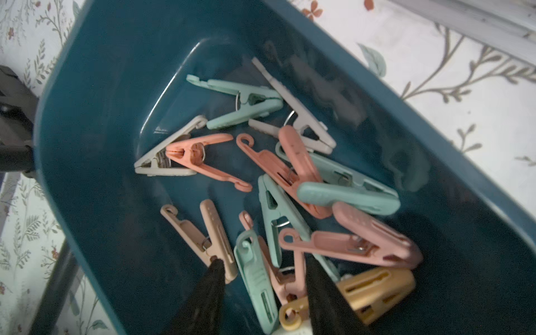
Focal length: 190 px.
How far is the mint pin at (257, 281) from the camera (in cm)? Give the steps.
Real size ≈ 1.7 cm
Endpoints: (245, 285), (269, 278)
Size in pixels = √((269 − 245)² + (285 − 278)²) = 25 px
Depth = focal length × real size / size in pixels = 190 × 1.7 / 25 = 12.9 cm
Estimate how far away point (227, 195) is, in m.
0.149
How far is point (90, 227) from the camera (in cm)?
12.0
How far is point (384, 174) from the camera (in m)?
0.110
